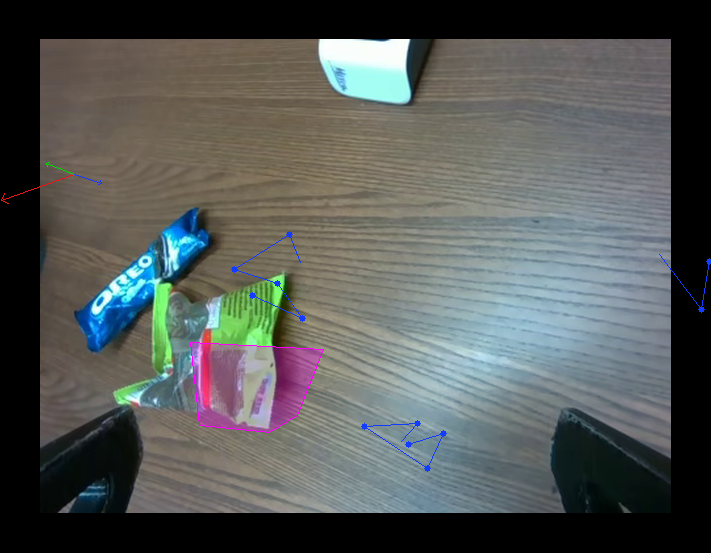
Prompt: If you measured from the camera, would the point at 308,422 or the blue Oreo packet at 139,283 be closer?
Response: The point at 308,422.

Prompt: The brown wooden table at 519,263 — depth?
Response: 35.2cm.

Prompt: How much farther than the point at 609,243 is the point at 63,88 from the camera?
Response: 29.7cm.

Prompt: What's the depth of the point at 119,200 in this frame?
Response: 53.6cm.

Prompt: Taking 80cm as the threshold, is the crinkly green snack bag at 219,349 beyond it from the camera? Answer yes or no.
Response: No.

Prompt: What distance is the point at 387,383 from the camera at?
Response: 37.2cm.

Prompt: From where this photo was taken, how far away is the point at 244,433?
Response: 41.2cm.

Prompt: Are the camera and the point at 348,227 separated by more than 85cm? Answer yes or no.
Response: No.

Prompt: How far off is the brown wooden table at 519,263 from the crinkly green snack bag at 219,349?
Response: 26.6cm.

